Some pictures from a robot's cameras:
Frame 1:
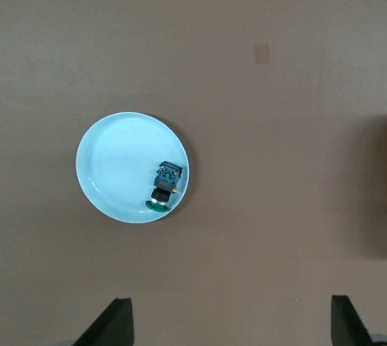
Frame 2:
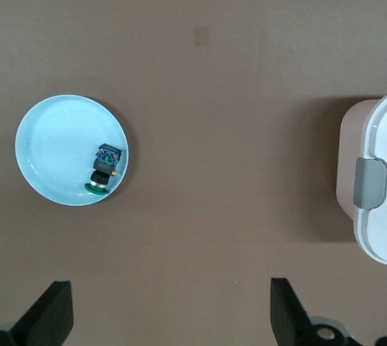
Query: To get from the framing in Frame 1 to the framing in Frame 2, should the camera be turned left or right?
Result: right
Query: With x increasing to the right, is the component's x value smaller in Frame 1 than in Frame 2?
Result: no
